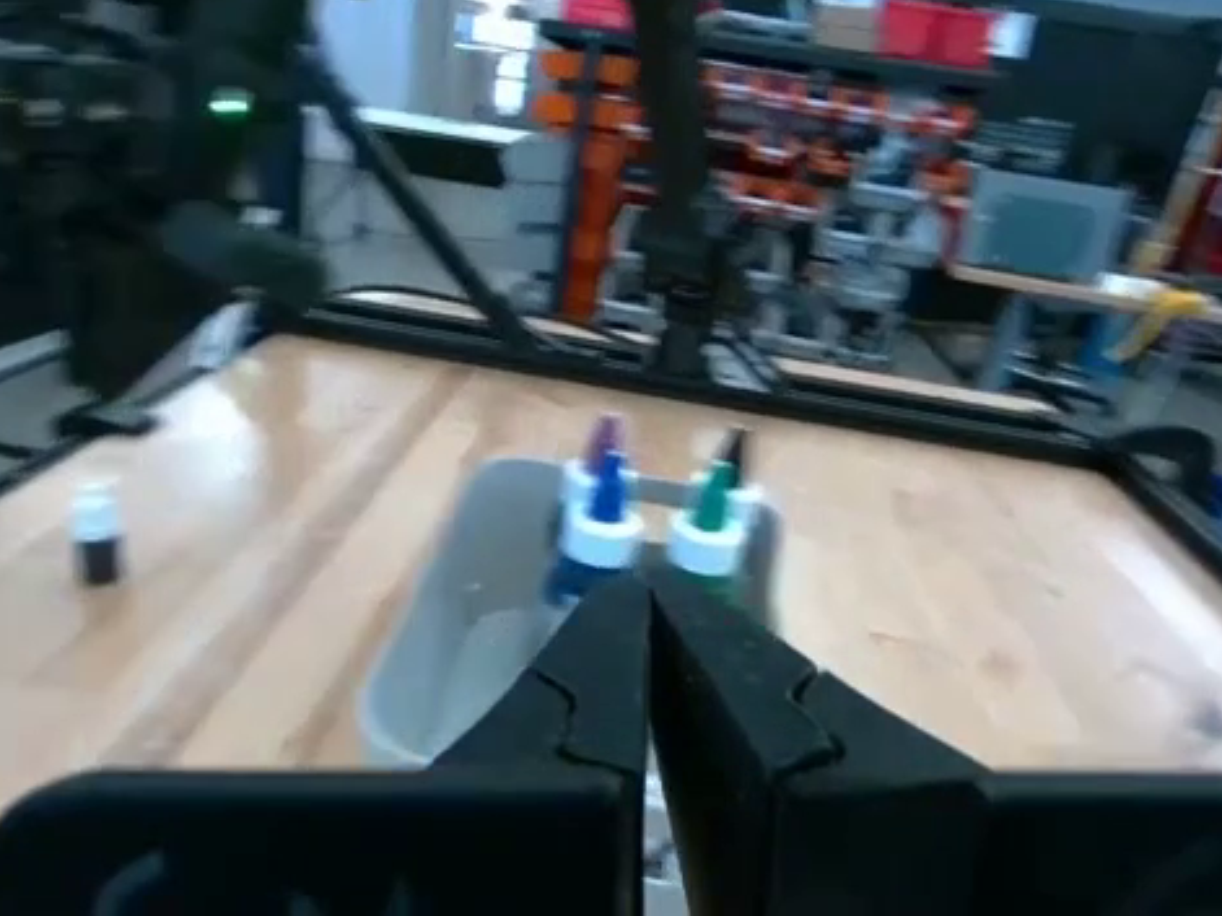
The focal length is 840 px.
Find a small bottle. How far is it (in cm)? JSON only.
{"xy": [600, 535], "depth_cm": 31.8}
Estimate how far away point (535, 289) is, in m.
2.80
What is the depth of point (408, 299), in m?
0.86
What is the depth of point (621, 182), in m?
2.45
